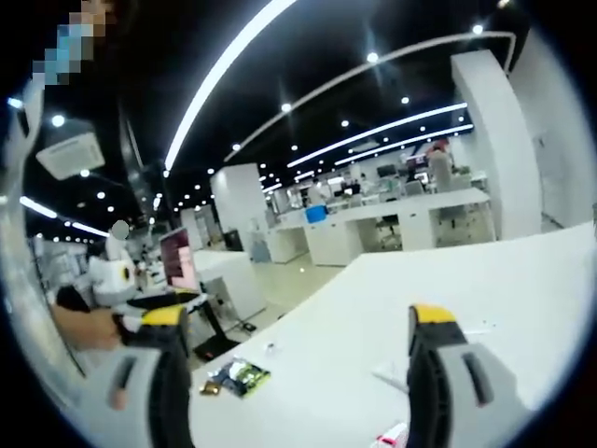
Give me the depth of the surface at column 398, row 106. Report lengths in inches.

129.2

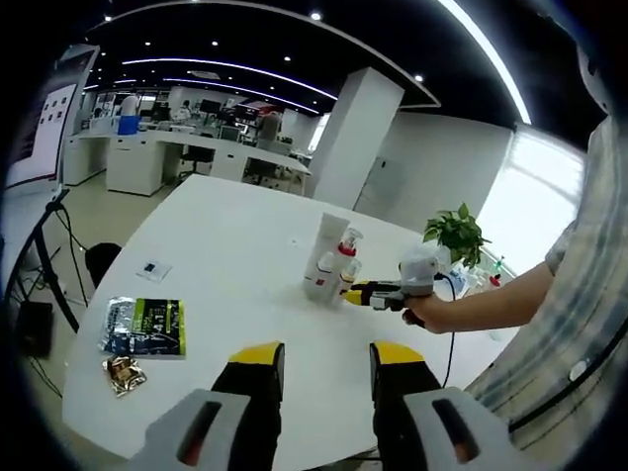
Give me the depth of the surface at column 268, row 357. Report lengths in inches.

3.5

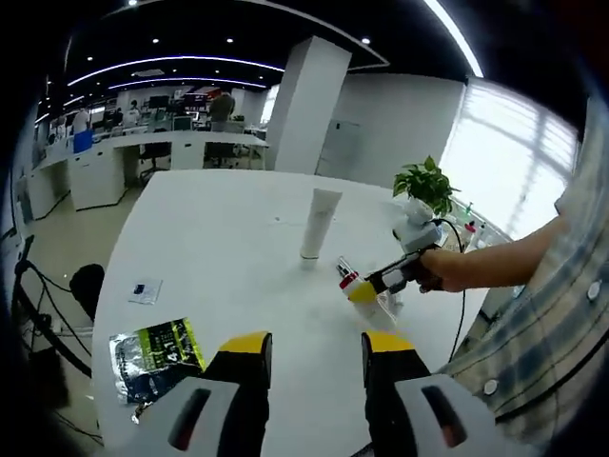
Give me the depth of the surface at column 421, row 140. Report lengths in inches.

84.3

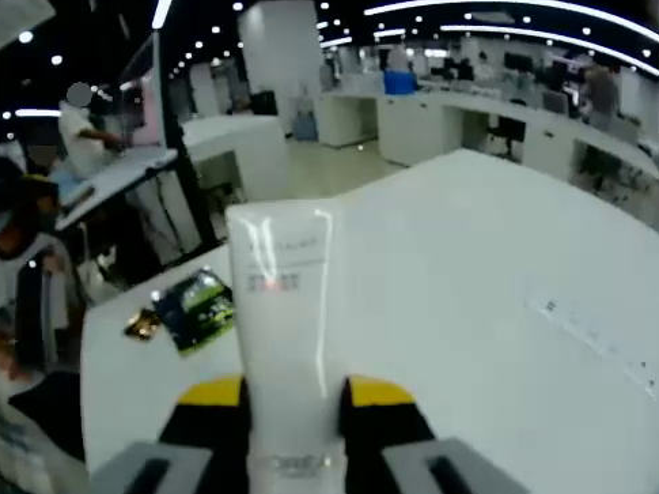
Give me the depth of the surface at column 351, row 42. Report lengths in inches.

184.4

